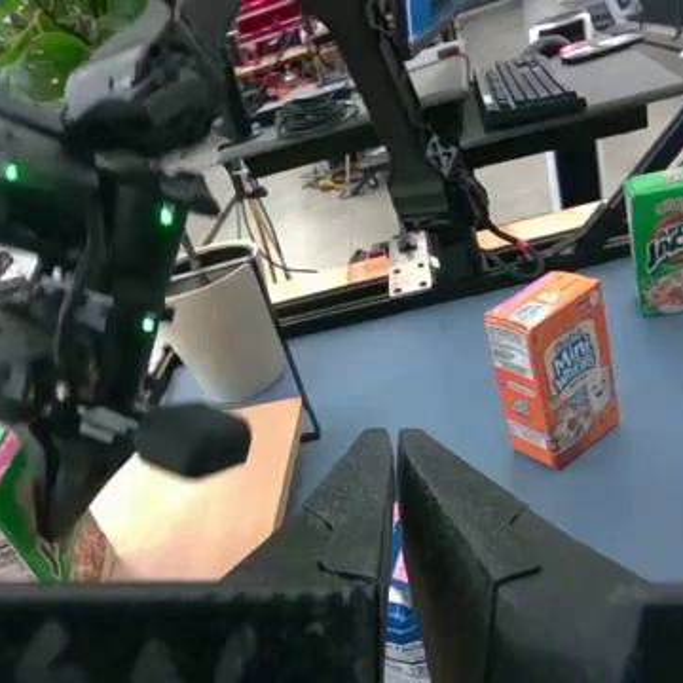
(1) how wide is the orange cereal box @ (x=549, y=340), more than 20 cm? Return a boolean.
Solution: false
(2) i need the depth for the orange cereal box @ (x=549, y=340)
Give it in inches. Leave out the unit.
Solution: 15.6
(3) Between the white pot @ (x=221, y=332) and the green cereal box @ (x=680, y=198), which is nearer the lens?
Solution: green cereal box
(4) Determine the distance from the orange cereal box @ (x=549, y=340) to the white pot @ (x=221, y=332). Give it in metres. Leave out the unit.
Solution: 0.316
